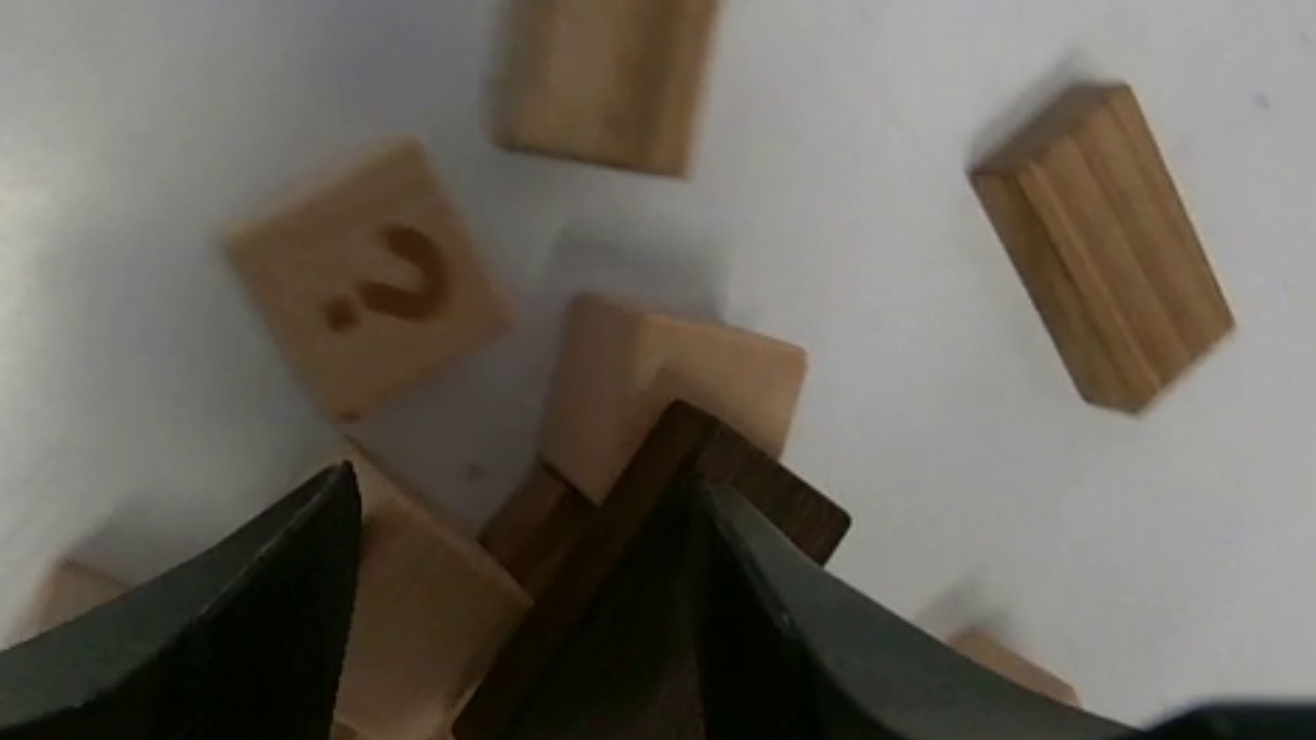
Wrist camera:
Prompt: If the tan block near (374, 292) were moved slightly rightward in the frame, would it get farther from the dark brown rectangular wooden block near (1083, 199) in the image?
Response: no

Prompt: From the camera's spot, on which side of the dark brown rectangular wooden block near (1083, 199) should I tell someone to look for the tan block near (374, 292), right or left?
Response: left

